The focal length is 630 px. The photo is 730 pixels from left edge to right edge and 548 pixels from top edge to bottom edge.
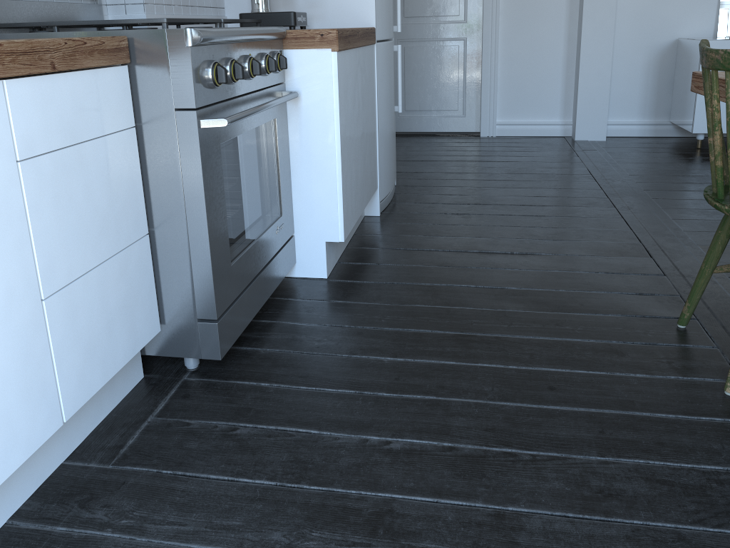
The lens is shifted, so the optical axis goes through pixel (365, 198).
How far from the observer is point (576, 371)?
1646mm

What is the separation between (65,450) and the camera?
1358mm

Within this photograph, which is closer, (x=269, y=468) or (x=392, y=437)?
(x=269, y=468)

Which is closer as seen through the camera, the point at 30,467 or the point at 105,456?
the point at 30,467

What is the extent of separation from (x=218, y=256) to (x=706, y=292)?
158 centimetres

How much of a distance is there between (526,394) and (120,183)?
1090 mm

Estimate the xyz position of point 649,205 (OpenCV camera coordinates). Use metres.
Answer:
(1.39, 0.03, 3.06)

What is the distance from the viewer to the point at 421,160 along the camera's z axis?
4.23m

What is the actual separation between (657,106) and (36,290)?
4.69 m

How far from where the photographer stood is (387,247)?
2.59 meters

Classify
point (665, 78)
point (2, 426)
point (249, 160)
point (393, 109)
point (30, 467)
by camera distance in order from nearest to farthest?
point (2, 426) < point (30, 467) < point (249, 160) < point (393, 109) < point (665, 78)

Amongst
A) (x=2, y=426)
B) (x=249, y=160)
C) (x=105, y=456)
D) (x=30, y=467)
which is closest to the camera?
(x=2, y=426)

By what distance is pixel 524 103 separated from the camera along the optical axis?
4951 mm

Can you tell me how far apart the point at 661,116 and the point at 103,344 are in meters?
4.55

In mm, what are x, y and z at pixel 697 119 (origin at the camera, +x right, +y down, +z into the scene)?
(2246, -537, 4240)

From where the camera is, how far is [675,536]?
1.11 metres

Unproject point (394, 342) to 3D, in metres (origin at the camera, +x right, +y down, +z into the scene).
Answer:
(0.09, 0.42, 1.82)

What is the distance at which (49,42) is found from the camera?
1.17 meters

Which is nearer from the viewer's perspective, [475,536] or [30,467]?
[475,536]

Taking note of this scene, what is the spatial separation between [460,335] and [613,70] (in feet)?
11.8

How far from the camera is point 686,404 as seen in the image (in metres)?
1.49

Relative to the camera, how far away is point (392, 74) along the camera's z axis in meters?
3.19

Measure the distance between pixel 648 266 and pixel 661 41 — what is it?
117 inches
